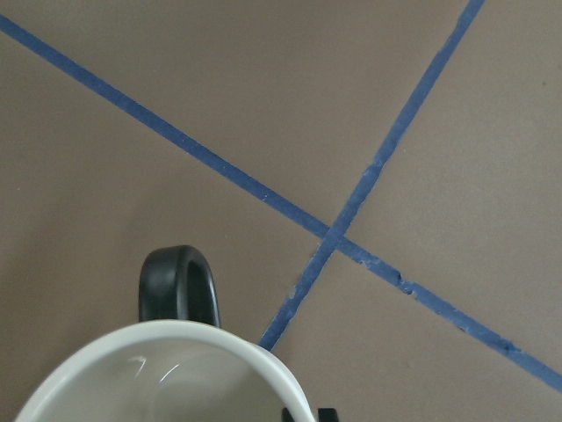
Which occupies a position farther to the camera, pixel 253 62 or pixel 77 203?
pixel 253 62

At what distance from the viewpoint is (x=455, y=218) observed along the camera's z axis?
0.273 m

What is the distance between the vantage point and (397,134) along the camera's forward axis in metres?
0.284

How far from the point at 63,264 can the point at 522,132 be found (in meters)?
0.322

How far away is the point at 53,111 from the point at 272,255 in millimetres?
179

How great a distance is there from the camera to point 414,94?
0.291 meters

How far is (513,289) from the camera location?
0.264 meters

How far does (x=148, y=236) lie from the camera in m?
0.262

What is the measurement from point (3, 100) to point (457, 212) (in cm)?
31.8

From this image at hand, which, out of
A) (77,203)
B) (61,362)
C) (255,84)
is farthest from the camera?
(255,84)

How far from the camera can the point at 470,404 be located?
248 mm

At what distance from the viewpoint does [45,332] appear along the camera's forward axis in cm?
24.8

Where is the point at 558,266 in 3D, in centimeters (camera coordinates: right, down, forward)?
(18.3, 3.6, 26.9)

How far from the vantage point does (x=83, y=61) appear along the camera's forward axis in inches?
11.27

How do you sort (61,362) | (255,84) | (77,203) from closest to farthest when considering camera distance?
(61,362) → (77,203) → (255,84)

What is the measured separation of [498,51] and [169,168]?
25.3cm

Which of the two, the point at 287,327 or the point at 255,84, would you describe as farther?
the point at 255,84

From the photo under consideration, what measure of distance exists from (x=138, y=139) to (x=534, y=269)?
0.910 feet

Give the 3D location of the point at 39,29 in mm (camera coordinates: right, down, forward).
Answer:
(-173, -131, 290)

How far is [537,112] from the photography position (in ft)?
0.958

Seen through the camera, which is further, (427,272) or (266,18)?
(266,18)

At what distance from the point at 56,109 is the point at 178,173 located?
9.6 cm

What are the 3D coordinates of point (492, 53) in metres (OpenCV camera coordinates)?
(0.156, -0.118, 0.301)
